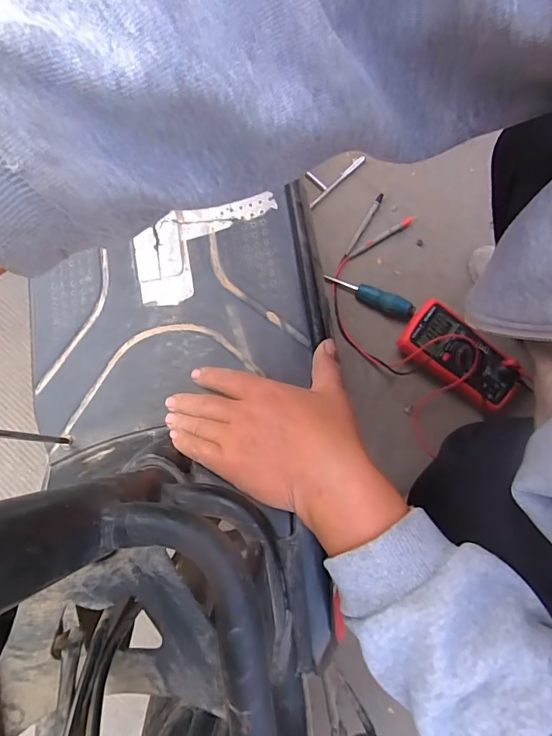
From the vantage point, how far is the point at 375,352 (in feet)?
2.243

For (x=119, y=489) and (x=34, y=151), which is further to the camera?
(x=119, y=489)

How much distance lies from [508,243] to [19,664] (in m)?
0.357

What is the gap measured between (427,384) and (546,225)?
46.3cm

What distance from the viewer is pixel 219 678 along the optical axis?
0.227m

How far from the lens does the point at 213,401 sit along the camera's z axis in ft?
1.096

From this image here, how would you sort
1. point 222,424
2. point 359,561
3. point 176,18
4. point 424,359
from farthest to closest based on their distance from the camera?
point 424,359, point 222,424, point 359,561, point 176,18

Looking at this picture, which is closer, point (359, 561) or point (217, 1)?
point (217, 1)

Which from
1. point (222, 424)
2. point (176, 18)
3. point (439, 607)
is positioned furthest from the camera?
point (222, 424)

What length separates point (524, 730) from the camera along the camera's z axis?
213 mm

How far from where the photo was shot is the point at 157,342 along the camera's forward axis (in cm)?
39.3

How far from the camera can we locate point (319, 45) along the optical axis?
0.493 feet

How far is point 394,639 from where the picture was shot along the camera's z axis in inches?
9.53

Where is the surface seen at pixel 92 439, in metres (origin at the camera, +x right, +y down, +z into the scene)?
(-0.158, 0.062, 0.377)

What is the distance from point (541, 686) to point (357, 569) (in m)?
0.102

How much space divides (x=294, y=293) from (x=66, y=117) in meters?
0.251

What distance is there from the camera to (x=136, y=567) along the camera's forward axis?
0.233m

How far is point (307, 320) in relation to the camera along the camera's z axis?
37.3cm

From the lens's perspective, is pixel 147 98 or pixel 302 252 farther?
pixel 302 252

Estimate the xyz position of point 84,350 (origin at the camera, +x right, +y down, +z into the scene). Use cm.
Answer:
(-17.4, -1.6, 39.8)

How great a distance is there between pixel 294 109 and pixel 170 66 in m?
0.046

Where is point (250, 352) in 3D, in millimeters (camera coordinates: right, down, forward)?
(-22, -13, 377)

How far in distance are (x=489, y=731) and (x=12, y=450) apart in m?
0.676
